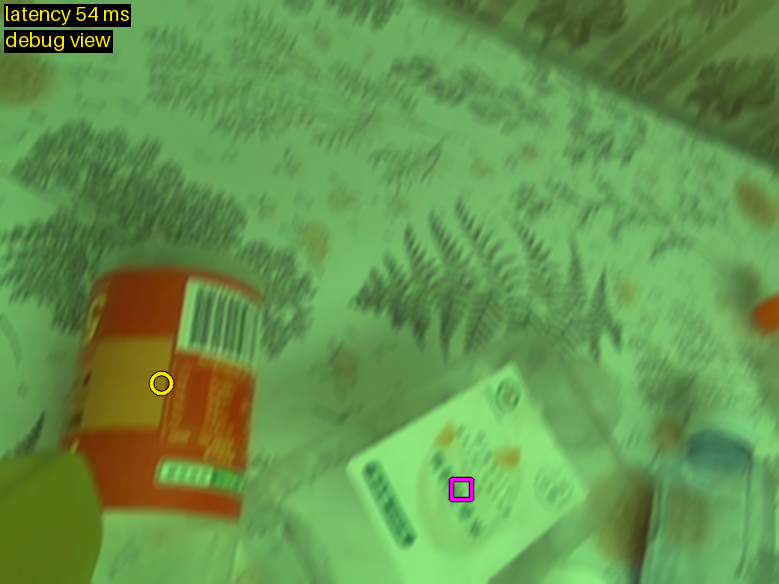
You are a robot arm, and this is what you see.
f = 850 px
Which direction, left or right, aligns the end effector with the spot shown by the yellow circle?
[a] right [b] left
[b]
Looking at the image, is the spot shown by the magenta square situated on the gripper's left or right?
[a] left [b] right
[a]
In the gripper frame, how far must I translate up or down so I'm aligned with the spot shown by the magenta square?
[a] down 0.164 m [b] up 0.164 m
[a]
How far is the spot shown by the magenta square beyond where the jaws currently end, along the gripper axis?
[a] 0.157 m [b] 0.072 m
[a]
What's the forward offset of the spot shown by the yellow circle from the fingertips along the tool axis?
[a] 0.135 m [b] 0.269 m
[a]
